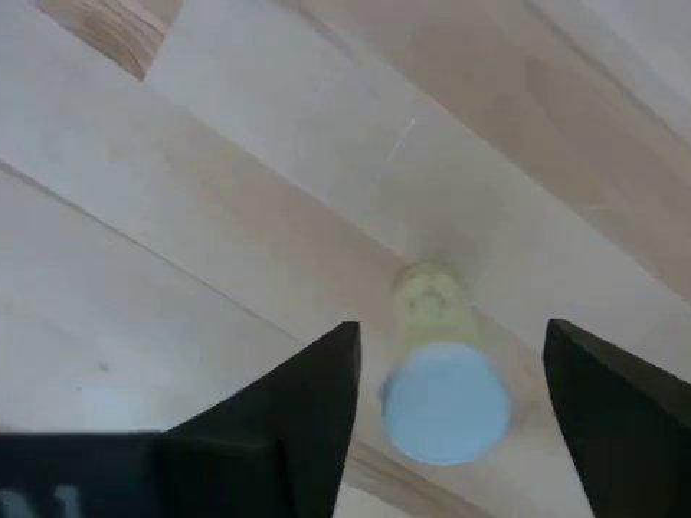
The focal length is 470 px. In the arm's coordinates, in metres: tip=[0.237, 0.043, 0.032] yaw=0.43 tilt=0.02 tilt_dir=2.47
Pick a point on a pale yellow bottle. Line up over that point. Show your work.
Pale yellow bottle: at (444, 394)
Where the gripper would land: (455, 340)
Gap right in the picture ≈ -0.003 m
Gap up in the picture ≈ -0.003 m
Picture right, in the arm's axes = (cos(yaw), sin(yaw)) = (cos(0.43), sin(0.43)) = (0.909, 0.417)
Picture up, in the arm's axes = (-sin(yaw), cos(yaw)) = (-0.417, 0.909)
Move = gap right * picture right + gap up * picture up = -0.003 * (0.909, 0.417) + (-0.003) * (-0.417, 0.909) = (-0.001, -0.004) m
New position = tip + move = (0.237, 0.043) + (-0.001, -0.004) = (0.236, 0.039) m
Distance to move = sqrt((-0.001)^2 + (-0.004)^2) = 0.004 m
Already lined up (within 0.02 m)? 0.004 < 0.02, so yes
